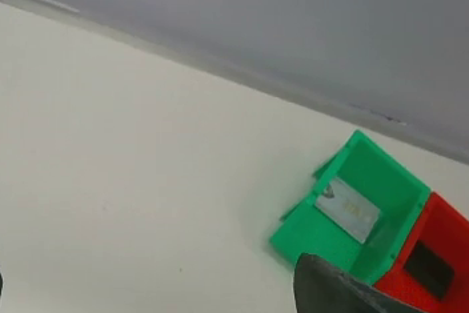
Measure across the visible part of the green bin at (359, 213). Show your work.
Physical span ~ 12.4 cm
Edge pixels: (312, 187), (400, 250)
Apparent span = sqrt((400 - 312)**2 + (250 - 187)**2) = 108 px
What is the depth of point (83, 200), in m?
0.589
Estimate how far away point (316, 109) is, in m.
0.758
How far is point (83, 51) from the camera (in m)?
0.678
